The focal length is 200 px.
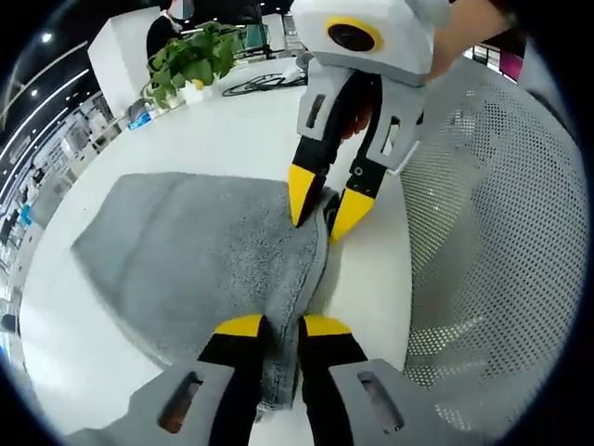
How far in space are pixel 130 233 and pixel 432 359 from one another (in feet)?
0.970

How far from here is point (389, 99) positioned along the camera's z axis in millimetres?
93

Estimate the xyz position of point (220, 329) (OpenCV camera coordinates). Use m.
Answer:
(-0.036, 0.052, 0.086)

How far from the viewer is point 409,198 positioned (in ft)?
0.559

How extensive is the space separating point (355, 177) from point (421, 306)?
10.3cm

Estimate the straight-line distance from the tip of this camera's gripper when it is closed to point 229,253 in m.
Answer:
0.057

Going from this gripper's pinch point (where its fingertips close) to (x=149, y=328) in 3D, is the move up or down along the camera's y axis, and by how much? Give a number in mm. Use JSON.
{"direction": "down", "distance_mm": 28}

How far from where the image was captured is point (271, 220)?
159 millimetres

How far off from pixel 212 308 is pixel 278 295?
0.048 meters

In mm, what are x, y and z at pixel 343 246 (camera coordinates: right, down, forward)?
(42, 16, 151)

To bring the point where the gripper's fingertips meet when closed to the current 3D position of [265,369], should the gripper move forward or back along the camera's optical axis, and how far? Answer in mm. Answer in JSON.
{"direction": "back", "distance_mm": 30}

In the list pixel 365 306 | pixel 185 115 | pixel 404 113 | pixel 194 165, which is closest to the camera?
pixel 404 113

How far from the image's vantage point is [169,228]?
165 millimetres

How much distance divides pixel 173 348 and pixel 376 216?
0.641 ft

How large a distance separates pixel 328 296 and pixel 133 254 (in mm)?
189

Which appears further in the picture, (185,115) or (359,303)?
(185,115)

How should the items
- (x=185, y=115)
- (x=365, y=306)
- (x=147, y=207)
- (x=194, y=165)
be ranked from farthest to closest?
1. (x=185, y=115)
2. (x=194, y=165)
3. (x=147, y=207)
4. (x=365, y=306)

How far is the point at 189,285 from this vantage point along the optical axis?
0.427ft

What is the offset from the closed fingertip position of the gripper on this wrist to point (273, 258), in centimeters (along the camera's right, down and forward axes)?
(-1.0, -2.8, 1.4)

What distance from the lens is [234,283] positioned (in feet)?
0.429

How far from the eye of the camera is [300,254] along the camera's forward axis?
0.138 meters

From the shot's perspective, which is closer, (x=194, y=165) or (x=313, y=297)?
(x=313, y=297)

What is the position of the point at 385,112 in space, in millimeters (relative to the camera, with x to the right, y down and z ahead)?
(60, -72, 98)

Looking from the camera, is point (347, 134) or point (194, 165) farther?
point (194, 165)

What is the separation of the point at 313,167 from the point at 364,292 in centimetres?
9.6

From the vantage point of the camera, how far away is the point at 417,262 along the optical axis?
13.2 centimetres

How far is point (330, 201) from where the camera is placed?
164 mm
